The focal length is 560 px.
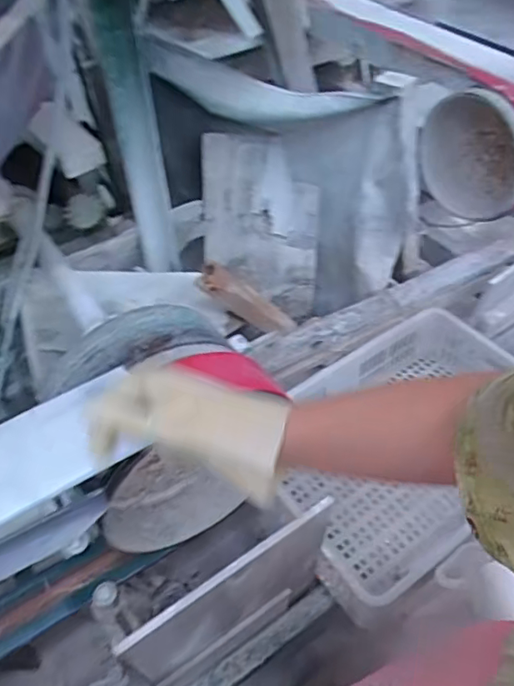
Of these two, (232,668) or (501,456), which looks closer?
(501,456)

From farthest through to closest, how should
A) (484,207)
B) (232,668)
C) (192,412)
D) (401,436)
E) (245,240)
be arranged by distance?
(245,240) > (484,207) > (232,668) > (192,412) > (401,436)

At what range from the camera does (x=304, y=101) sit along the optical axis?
1.182m

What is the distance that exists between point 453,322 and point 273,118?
23.94 inches

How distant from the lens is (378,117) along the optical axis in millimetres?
1144

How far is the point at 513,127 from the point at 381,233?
34.2 cm

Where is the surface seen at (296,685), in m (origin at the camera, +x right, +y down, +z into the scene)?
(0.080, 0.687, 1.092)

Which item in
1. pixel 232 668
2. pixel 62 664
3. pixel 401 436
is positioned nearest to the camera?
pixel 401 436

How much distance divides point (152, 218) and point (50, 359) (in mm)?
326

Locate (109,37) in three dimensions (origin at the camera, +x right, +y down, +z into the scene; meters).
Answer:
(-0.206, -0.426, 0.794)

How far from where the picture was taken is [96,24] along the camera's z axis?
2.553 ft

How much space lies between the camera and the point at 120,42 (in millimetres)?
812

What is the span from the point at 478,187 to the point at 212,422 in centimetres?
106.1

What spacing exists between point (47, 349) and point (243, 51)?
2.777 feet

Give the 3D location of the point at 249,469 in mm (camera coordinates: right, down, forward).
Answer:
(-5, 92, 401)

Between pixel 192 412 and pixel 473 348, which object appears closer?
pixel 192 412

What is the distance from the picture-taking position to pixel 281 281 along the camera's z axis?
151.5 centimetres

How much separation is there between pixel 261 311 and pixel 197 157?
0.530 m

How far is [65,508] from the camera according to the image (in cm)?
50.9

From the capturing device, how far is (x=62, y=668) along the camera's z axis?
1099 millimetres

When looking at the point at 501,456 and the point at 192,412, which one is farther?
the point at 192,412

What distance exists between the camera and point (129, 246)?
1090 millimetres

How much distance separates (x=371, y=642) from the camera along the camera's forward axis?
112.5cm
